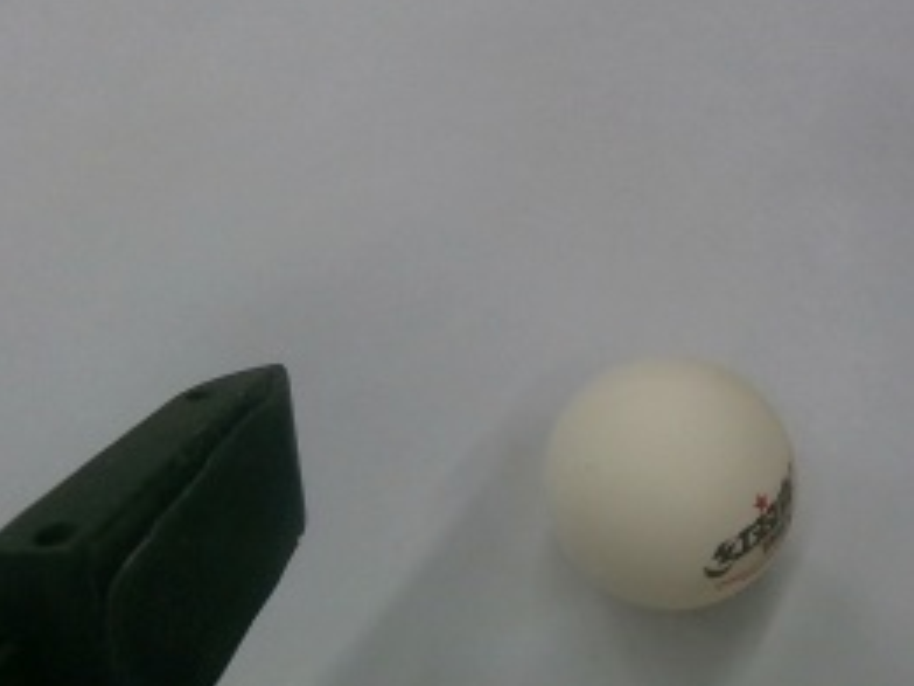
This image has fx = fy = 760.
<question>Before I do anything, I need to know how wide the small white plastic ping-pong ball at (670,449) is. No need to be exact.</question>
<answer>4 cm.</answer>
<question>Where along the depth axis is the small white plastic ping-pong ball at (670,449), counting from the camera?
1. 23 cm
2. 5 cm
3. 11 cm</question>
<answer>3. 11 cm</answer>
